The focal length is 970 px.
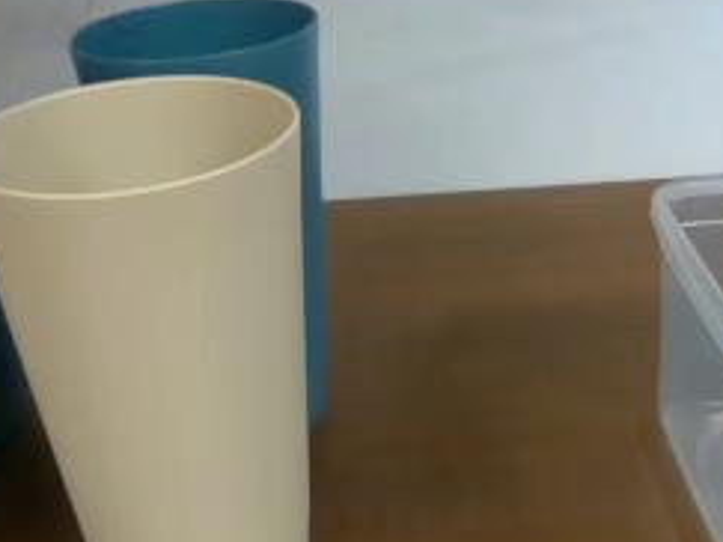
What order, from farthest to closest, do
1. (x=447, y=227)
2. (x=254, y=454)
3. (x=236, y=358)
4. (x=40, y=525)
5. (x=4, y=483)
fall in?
(x=447, y=227)
(x=4, y=483)
(x=40, y=525)
(x=254, y=454)
(x=236, y=358)

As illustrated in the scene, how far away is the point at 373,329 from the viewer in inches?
19.01

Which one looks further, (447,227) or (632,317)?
(447,227)

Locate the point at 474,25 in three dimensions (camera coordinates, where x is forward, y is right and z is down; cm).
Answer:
(58.4, 6.7, -14.5)

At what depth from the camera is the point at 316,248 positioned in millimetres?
375

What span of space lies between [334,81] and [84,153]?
0.33 m

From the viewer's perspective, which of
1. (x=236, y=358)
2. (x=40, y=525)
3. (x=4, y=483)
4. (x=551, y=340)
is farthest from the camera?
(x=551, y=340)

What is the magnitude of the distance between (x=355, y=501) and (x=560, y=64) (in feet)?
1.10

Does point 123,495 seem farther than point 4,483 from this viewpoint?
No

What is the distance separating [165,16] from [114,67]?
0.07 m

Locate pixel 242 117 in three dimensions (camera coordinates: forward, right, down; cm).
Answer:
(28.4, -3.5, -4.4)

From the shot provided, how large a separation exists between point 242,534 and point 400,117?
0.38 meters

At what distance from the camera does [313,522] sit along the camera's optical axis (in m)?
0.36

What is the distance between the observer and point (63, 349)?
0.783ft

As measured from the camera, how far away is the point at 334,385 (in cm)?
43.8

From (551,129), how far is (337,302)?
0.20 metres

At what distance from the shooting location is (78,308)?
22.9cm

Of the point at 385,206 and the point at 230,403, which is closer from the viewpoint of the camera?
the point at 230,403

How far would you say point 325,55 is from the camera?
59.2 centimetres

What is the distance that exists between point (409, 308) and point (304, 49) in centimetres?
19.8

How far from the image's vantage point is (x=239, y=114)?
0.935ft

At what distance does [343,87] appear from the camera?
0.60 m

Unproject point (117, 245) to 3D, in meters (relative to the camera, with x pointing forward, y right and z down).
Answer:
(0.219, -0.055, -0.006)
